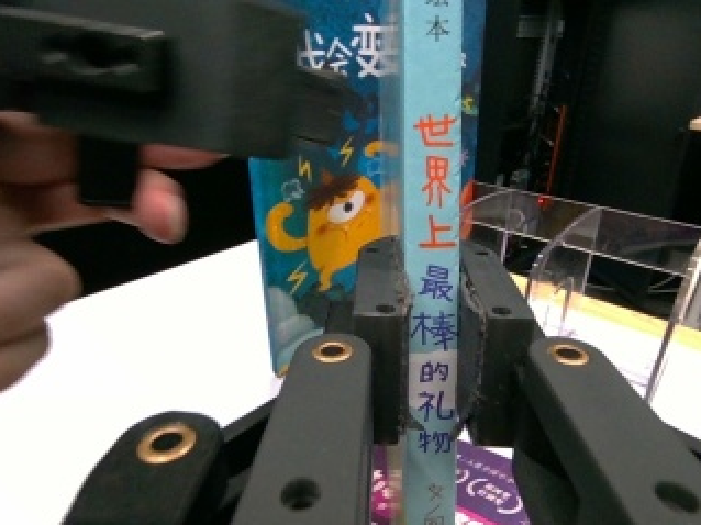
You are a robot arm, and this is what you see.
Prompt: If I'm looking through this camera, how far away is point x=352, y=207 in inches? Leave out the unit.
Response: 13.8

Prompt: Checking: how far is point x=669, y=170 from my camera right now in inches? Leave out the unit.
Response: 56.1

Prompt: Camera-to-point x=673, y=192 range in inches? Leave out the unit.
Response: 56.0

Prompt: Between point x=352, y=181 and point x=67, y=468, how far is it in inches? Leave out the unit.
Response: 10.2

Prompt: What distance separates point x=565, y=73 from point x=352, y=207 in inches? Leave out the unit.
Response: 73.5

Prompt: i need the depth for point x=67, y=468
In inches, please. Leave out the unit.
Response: 11.8

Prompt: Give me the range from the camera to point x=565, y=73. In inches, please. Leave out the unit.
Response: 72.7

